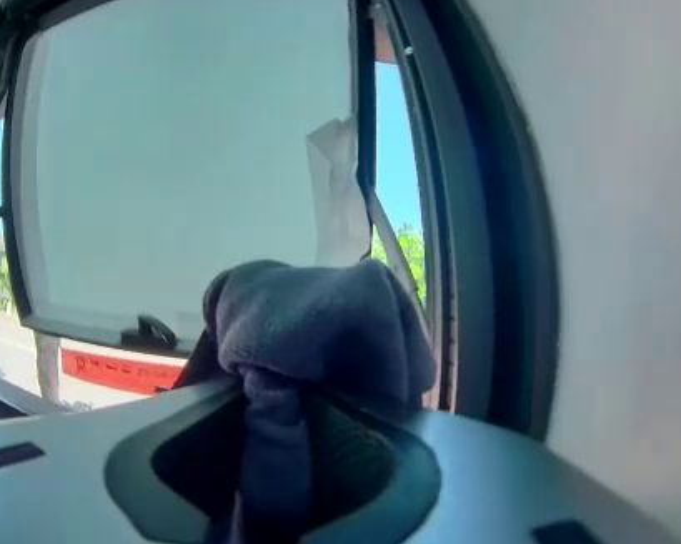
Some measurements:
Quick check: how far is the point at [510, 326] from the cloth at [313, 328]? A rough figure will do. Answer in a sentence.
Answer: It comes to 5 inches.
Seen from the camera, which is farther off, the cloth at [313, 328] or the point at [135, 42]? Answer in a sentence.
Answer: The point at [135, 42] sits farther back.
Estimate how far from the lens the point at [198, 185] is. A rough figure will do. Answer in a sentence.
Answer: I'd say 14 inches.
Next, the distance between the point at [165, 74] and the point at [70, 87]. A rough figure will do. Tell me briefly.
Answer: Somewhere around 10 inches.
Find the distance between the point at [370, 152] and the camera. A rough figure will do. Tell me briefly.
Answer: Somewhere near 14 inches.
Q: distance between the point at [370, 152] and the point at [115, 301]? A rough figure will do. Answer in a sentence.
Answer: It comes to 22 inches.
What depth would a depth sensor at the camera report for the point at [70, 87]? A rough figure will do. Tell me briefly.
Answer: Looks like 10 inches.
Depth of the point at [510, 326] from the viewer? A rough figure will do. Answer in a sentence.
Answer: It's roughly 6 inches from the lens.
